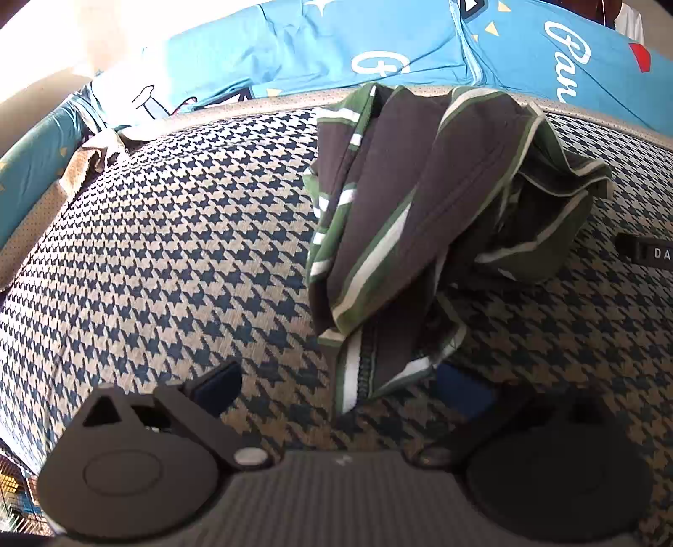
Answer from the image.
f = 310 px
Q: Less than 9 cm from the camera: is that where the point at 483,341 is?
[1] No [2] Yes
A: 1
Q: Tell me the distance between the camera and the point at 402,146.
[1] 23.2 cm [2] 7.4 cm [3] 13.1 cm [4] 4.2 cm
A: 3
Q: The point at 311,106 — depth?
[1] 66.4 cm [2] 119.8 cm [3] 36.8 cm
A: 3
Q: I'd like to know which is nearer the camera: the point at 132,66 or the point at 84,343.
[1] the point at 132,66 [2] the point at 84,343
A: 2
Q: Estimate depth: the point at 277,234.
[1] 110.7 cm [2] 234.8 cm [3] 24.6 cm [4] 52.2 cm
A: 3
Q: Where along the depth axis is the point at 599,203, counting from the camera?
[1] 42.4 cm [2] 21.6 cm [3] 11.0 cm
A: 2
